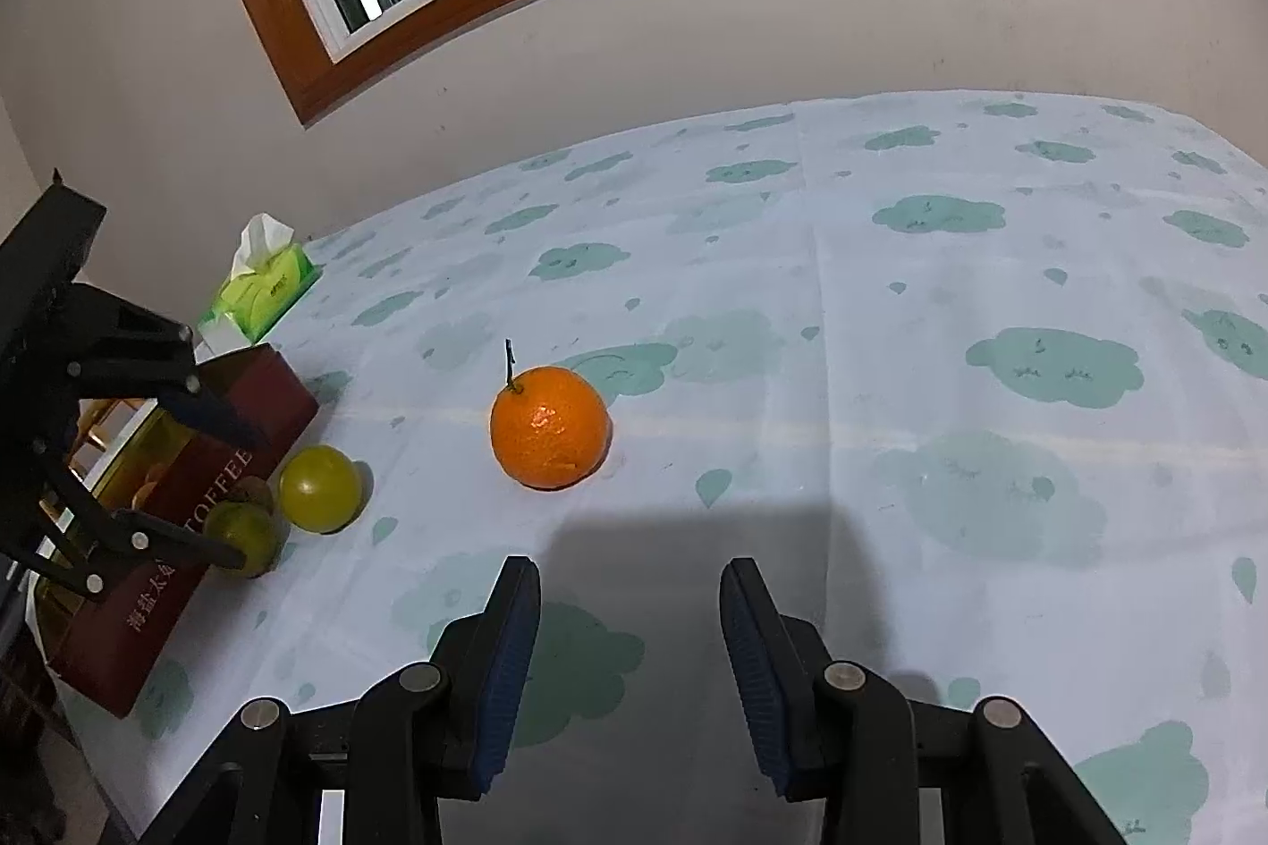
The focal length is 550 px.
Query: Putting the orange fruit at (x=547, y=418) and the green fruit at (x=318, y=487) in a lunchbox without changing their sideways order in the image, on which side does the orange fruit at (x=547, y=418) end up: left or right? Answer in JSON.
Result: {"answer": "right"}
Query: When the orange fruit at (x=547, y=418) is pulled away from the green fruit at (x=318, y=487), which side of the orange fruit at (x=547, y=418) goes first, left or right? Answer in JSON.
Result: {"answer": "right"}
